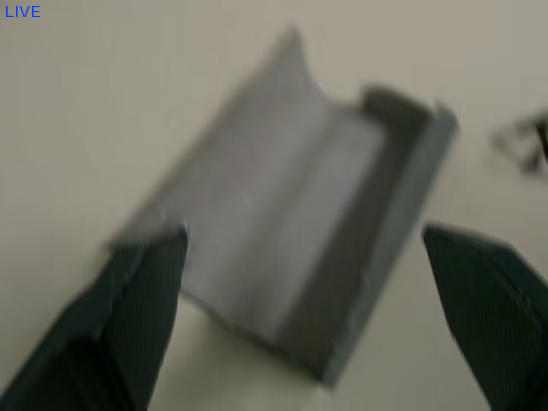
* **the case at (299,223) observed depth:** 183 millimeters
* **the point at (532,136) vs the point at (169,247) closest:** The point at (169,247)
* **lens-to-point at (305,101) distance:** 214 millimeters
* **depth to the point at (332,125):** 206 millimeters
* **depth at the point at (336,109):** 210 millimeters
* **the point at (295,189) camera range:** 191 millimeters
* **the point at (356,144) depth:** 201 millimeters
